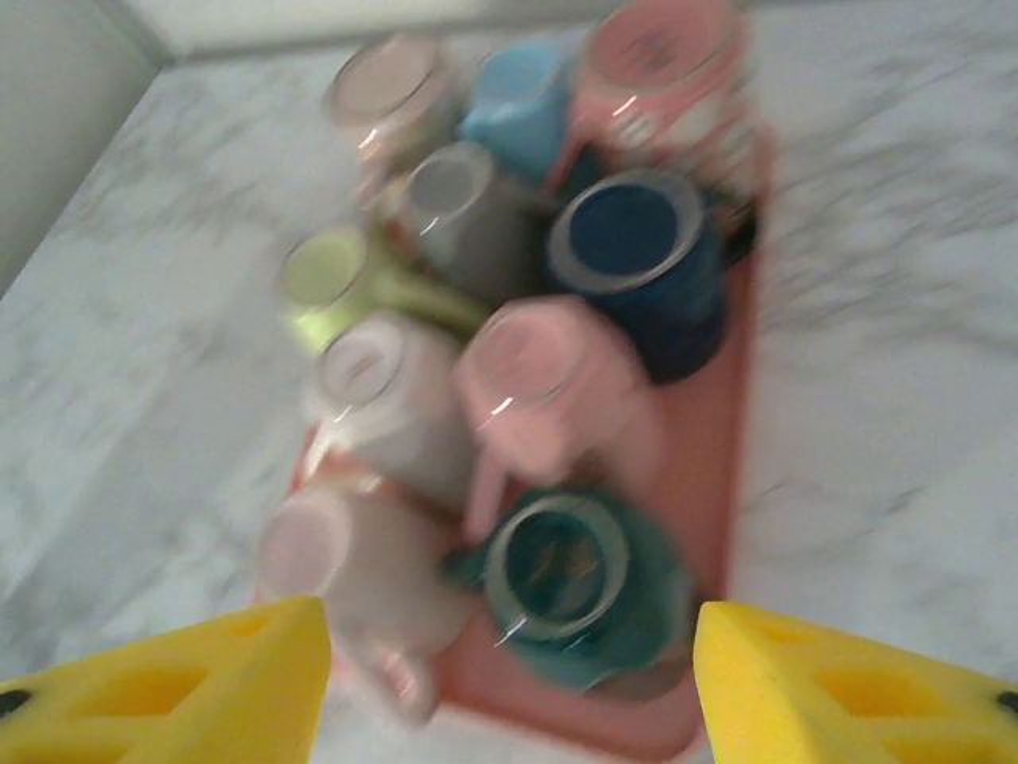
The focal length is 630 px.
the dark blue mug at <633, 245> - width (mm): 64
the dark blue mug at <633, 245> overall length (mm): 105
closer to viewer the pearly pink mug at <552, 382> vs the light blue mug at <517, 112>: pearly pink mug
